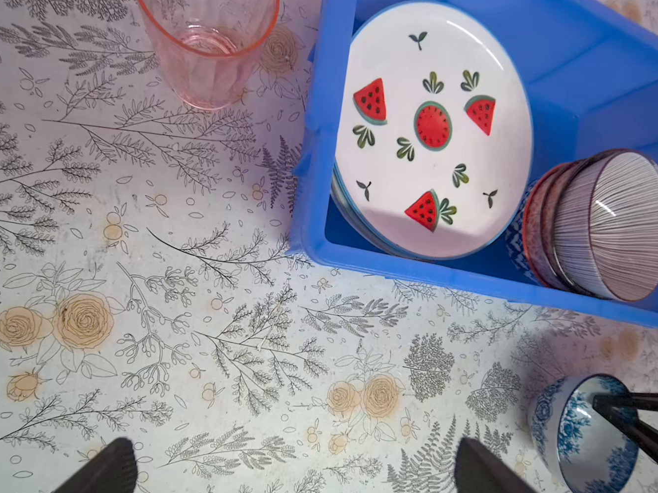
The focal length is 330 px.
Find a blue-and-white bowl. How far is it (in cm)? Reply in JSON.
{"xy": [589, 455], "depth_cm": 35.3}
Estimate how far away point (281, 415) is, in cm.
29.2
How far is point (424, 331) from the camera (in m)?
0.337
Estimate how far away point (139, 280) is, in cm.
26.1
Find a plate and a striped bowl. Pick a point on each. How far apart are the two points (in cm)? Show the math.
Plate: pixel (435, 132), depth ≈ 30.1 cm
Striped bowl: pixel (616, 218), depth ≈ 30.8 cm
Gap in the image plane ≈ 18.6 cm
Depth gap = 30.8 - 30.1 = 0.7 cm
Straight-line distance = sqrt(gap in the image plane^2 + depth gap^2) = sqrt(18.6^2 + 0.7^2) = 18.6 cm
